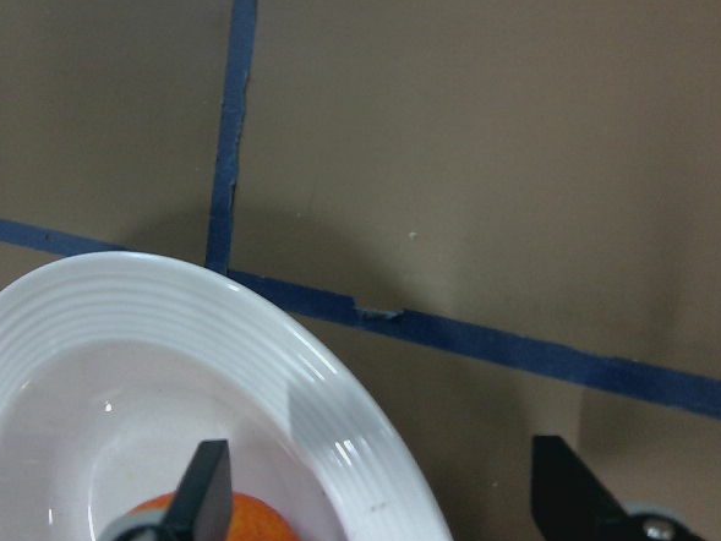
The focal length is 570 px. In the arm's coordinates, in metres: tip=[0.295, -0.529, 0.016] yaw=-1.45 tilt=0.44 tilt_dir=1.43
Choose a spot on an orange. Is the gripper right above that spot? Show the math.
Orange: at (257, 524)
Going straight down, the gripper lands at: (377, 457)
Error right in the picture ≈ -0.043 m
Error up in the picture ≈ -0.029 m
Picture right, in the arm's axes = (cos(yaw), sin(yaw)) = (cos(-1.45), sin(-1.45)) = (0.121, -0.993)
Picture up, in the arm's axes = (-sin(yaw), cos(yaw)) = (0.993, 0.121)
Move = error right × picture right + error up × picture up = -0.043 × (0.121, -0.993) + (-0.029) × (0.993, 0.121) = (-0.034, 0.039) m
New position = tip + move = (0.295, -0.529) + (-0.034, 0.039) = (0.261, -0.490) m
Distance to move = √((-0.034)² + 0.039²) = 0.052 m
Lined up (within 0.02 m)? 0.052 ≥ 0.02, so no
